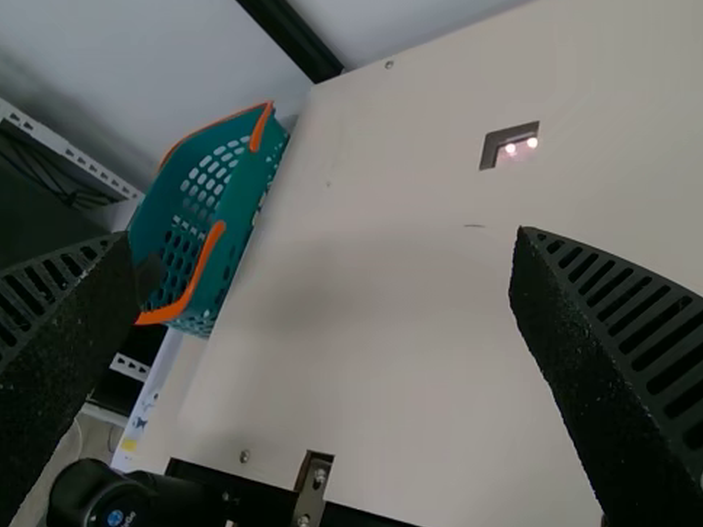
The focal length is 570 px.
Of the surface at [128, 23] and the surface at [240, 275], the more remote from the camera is the surface at [128, 23].
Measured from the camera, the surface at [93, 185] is 1.39 metres away.
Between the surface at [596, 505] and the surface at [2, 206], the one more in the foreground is the surface at [596, 505].
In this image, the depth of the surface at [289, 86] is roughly 1.03 metres.
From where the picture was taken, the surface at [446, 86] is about 0.71 metres away.
